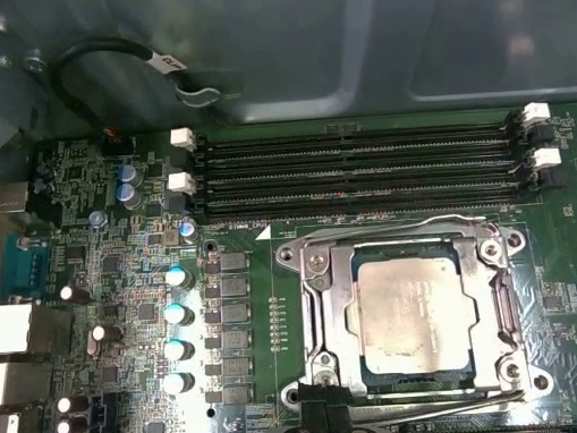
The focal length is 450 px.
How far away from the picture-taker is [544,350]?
0.17 metres

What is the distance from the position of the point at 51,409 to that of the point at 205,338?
67mm

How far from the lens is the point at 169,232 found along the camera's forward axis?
195 millimetres

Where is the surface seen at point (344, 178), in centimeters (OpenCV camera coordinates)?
(2.4, -1.6, 19.6)

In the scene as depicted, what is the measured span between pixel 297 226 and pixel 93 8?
108 mm

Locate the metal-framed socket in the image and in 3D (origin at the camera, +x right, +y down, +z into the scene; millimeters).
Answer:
(315, 313), at (11, 39, 178)

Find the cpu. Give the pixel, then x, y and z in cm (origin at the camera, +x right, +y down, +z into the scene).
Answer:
[409,310], at (4.7, 3.6, 17.2)

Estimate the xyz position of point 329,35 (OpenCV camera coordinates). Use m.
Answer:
(0.015, -0.065, 0.163)

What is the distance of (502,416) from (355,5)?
0.16m

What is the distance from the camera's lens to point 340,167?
19.7cm

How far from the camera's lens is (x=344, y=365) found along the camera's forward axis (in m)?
0.17

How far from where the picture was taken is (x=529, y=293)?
0.18 m

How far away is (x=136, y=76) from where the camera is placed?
0.18 m

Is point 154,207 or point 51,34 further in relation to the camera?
point 154,207

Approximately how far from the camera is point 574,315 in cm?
17.5

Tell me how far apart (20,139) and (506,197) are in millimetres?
213

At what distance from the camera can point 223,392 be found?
0.17 metres

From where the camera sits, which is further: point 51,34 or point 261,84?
point 261,84

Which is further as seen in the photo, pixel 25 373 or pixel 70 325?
pixel 70 325
